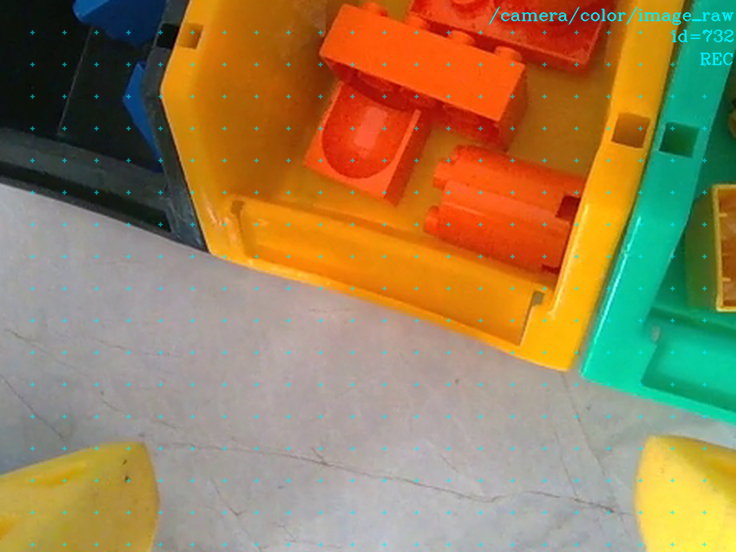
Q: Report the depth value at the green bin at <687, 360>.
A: 16.0 cm.
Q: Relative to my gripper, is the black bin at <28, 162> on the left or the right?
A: Left.
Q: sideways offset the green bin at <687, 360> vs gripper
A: Right 7.4 cm.
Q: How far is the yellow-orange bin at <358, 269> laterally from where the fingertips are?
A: Left 0.9 cm.
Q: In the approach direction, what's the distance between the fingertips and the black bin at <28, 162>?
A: 15.6 cm.
